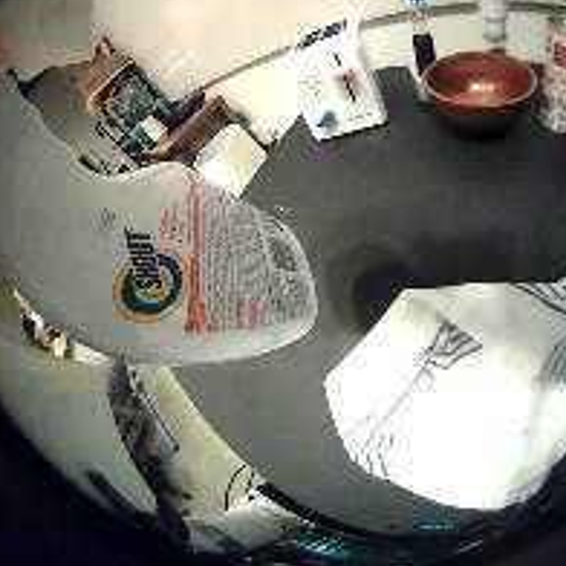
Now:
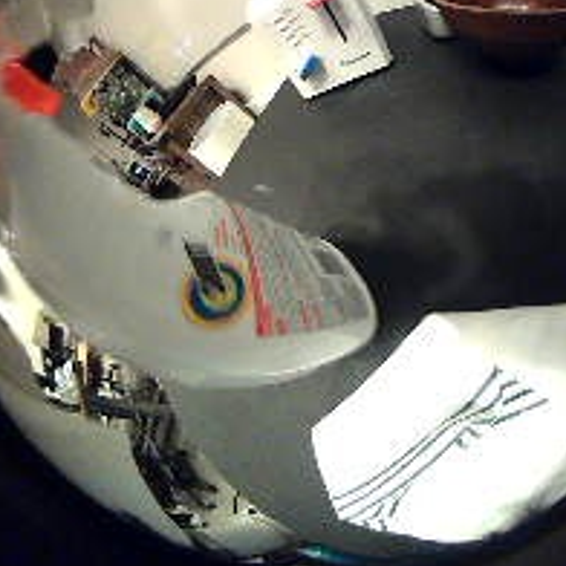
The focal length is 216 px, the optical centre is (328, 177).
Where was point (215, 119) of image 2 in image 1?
[221, 140]
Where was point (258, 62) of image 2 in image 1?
[265, 89]
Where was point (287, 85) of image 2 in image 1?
[299, 123]
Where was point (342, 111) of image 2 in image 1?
[344, 156]
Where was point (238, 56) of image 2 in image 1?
[248, 81]
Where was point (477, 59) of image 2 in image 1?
[451, 125]
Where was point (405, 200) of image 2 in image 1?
[390, 225]
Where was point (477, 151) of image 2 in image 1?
[440, 196]
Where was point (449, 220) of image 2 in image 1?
[417, 240]
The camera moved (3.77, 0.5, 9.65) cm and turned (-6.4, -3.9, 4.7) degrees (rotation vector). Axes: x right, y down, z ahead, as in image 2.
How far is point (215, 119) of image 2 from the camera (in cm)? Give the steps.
Same point in image 1: (221, 140)
Lens distortion: too large to triangulate
Depth by eye ~ 89.0 cm
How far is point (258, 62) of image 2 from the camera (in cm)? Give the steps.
Same point in image 1: (265, 89)
Lens distortion: too large to triangulate
Depth by eye ~ 84.7 cm
